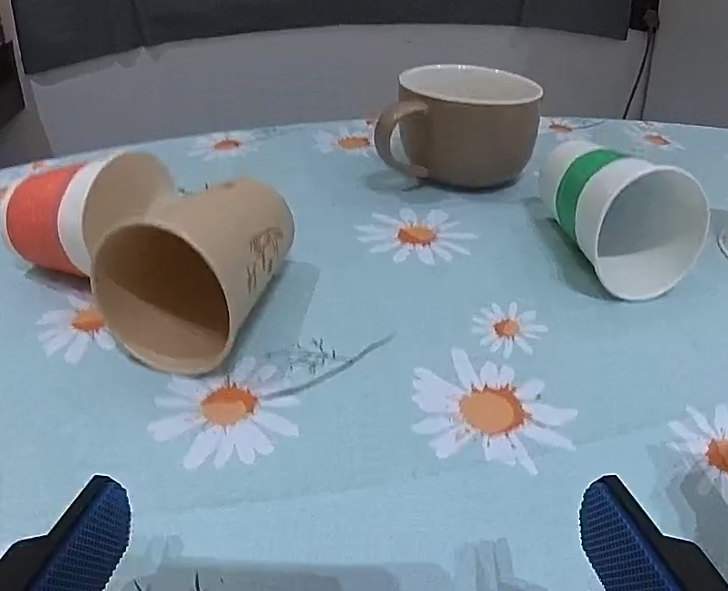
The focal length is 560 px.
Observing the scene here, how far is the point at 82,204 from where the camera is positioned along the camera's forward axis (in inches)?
9.19

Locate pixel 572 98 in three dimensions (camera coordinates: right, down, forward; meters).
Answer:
(0.424, -0.405, 1.045)

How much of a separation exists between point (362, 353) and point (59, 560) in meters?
0.173

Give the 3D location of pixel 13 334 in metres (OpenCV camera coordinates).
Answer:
(-0.180, 0.018, 0.249)

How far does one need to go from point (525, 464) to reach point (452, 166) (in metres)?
0.217

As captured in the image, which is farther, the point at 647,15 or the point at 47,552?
the point at 647,15

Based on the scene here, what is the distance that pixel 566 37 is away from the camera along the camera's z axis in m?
0.967

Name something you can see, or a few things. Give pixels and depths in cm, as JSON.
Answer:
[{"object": "green-banded cup", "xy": [624, 226], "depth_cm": 30.2}, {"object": "tan cup", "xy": [190, 285], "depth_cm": 26.2}, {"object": "daisy-print tabletop", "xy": [354, 460], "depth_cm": 19.5}, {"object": "orange cup", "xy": [53, 216], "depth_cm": 24.6}, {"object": "brown mug", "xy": [469, 125], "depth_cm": 33.1}]

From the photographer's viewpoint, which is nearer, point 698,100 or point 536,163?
point 536,163

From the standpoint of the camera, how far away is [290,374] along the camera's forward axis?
0.756 ft

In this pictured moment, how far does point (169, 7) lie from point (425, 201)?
729 millimetres

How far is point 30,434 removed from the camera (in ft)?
0.649

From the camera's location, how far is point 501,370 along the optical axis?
0.233 m

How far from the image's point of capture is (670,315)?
0.264 meters

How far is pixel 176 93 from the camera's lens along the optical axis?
917 mm

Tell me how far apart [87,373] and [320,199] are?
188 millimetres

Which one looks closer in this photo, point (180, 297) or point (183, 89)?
point (180, 297)

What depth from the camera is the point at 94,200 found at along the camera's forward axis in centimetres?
23.9
